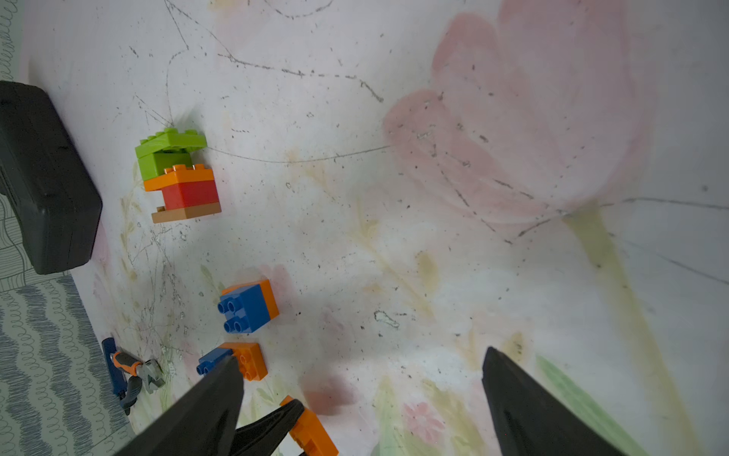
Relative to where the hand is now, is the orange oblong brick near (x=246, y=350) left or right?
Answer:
From what I can see, left.
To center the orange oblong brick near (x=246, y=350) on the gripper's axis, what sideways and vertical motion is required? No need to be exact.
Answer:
Go 4 in left and 5 in down.
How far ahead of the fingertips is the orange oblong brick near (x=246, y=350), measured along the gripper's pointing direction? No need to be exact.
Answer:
Approx. 4 in.
